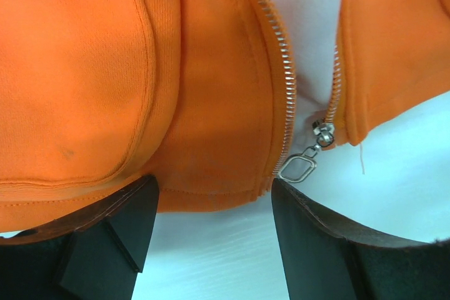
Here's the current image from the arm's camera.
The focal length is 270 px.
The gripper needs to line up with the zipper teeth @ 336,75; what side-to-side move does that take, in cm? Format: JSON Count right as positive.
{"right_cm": 5.9}
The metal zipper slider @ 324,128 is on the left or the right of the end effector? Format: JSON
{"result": "right"}
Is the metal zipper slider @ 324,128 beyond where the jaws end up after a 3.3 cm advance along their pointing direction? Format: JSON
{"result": false}
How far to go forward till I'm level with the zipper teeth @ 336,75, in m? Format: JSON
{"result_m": 0.029}
